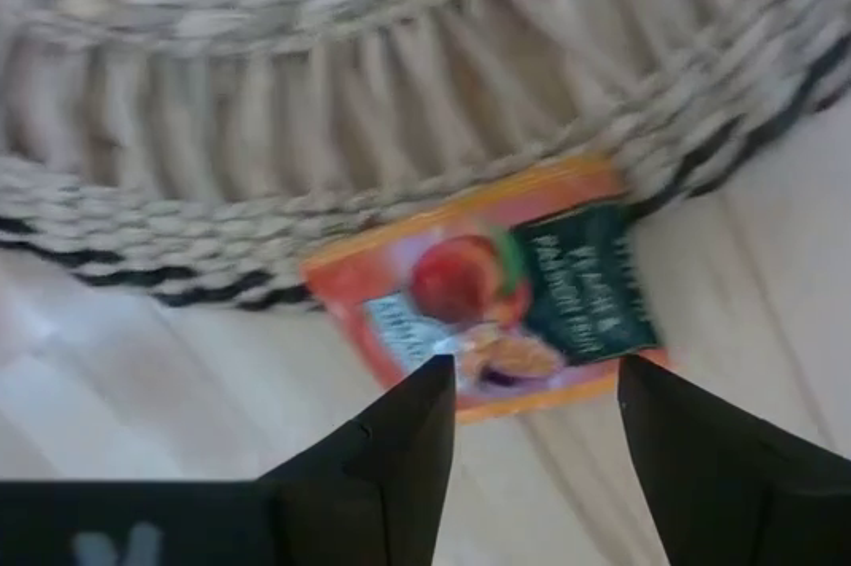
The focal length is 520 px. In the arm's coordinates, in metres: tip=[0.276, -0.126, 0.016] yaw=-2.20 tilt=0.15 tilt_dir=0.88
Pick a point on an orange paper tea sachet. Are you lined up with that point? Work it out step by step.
Orange paper tea sachet: pixel (492, 280)
Spot straight below the gripper: (542, 337)
Error right in the picture: about -0.012 m
Error up in the picture: about 0.015 m
Picture right, in the arm's axes = (cos(yaw), sin(yaw)) = (cos(-2.20), sin(-2.20)) = (-0.589, -0.808)
Picture up, in the arm's axes = (-sin(yaw), cos(yaw)) = (0.808, -0.589)
Move = error right * picture right + error up * picture up = -0.012 * (-0.589, -0.808) + 0.015 * (0.808, -0.589) = (0.019, 0.001) m
Goal = tip + move = (0.276, -0.126) + (0.019, 0.001) = (0.295, -0.125) m
Distance to move = sqrt(0.019^2 + 0.001^2) = 0.019 m
Lined up (within 0.02 m)? 0.019 < 0.02, so yes
